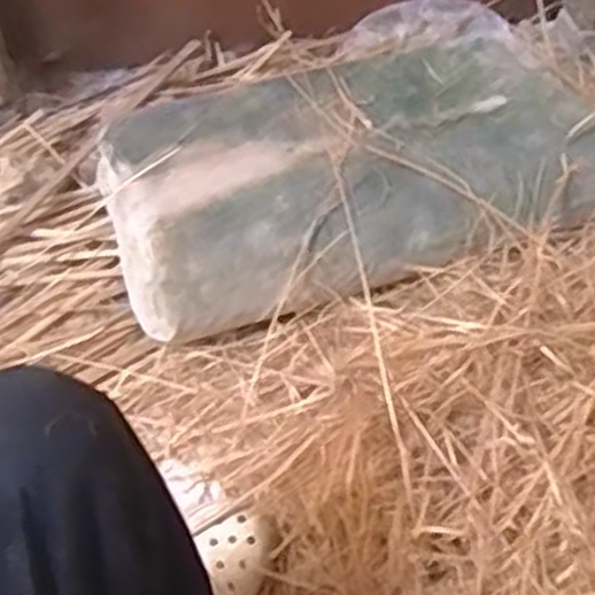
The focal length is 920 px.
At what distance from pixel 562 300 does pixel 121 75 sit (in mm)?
715

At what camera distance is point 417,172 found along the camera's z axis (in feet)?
3.414

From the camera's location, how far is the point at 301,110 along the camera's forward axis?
1.142m

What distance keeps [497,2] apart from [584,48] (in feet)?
0.464

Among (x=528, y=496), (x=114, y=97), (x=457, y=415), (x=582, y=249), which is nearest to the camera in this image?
(x=528, y=496)

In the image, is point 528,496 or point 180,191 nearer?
point 528,496

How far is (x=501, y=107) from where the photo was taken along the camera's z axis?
114.3 cm

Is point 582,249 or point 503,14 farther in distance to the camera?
point 503,14

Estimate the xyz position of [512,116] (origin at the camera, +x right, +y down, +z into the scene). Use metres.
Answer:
(0.266, -0.223, 1.118)

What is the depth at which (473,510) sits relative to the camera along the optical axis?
2.884ft

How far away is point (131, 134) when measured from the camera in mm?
1129

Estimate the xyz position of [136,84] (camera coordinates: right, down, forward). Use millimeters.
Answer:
(-236, -312, 1320)

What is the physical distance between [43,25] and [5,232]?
1.138ft

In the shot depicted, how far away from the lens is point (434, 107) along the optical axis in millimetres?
1154

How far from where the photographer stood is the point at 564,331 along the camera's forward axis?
3.209ft

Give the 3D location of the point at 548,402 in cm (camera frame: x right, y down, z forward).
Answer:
(25.6, 10.6, 94.8)

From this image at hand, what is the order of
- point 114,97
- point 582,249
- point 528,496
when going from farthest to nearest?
1. point 114,97
2. point 582,249
3. point 528,496

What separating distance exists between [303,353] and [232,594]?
0.876 feet

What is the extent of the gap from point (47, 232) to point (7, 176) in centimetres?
10.0

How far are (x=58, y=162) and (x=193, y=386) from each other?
15.63 inches

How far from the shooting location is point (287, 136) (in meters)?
1.121

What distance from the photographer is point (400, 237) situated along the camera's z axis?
3.397 ft

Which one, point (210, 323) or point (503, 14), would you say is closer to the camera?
point (210, 323)
